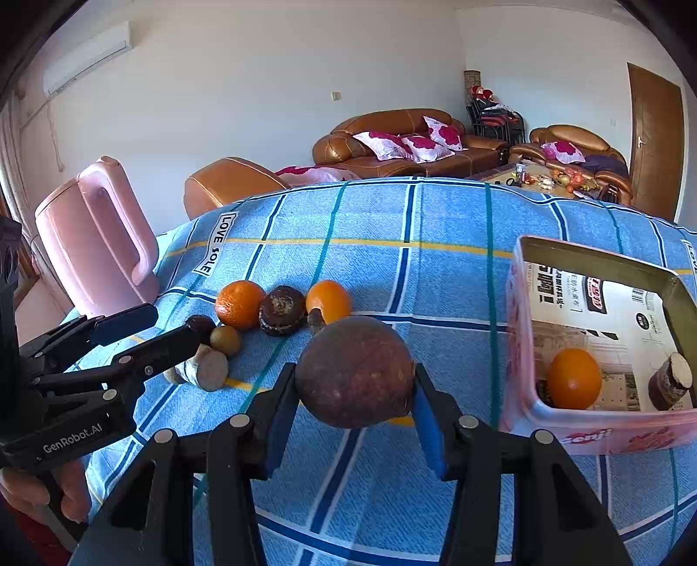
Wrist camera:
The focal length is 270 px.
Would the brown-purple fruit @ (x=354, y=372) make it through a 100 mm-wide passage? Reply YES or NO.
YES
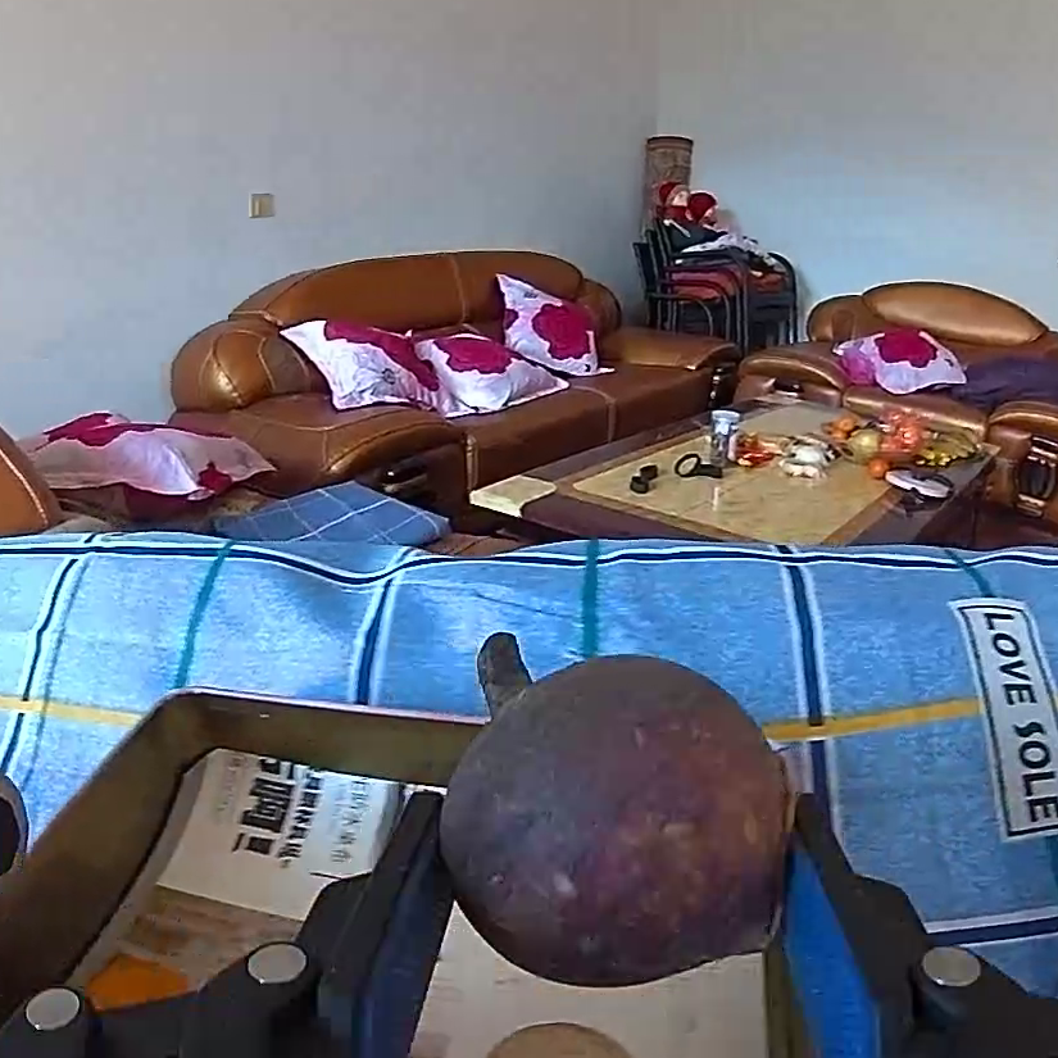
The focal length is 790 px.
Would the brown fruit @ (x=614, y=821) make it through a 20 mm-wide passage? Reply YES or NO.
NO
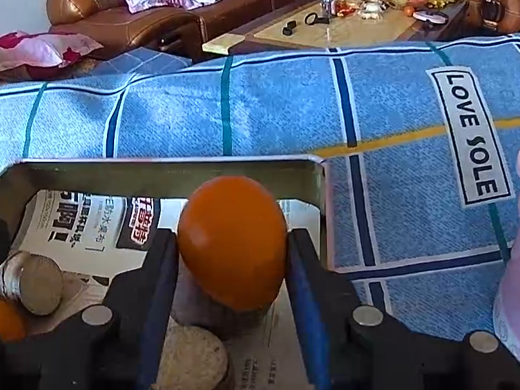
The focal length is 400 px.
Would the orange @ (x=231, y=229) make it through a 10 mm-wide passage? Reply YES or NO.
NO
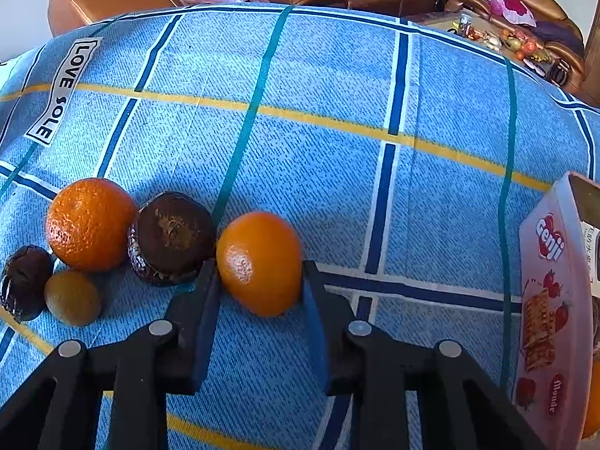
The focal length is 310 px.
Would the tangerine @ (x=259, y=259) make it through a 10 mm-wide passage? Reply YES or NO.
NO
